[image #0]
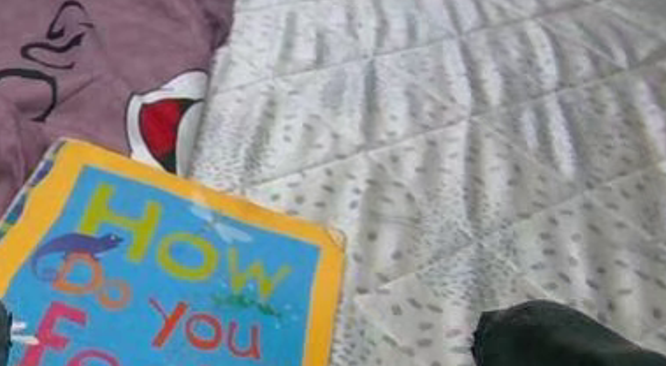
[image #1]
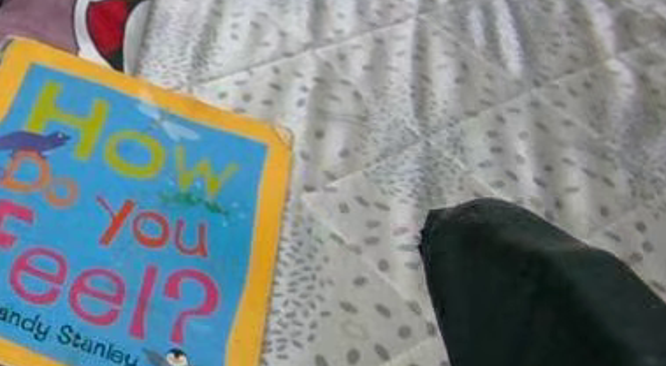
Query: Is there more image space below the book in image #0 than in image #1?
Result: No
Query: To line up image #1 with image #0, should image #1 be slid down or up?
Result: Down
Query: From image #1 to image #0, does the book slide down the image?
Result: Yes
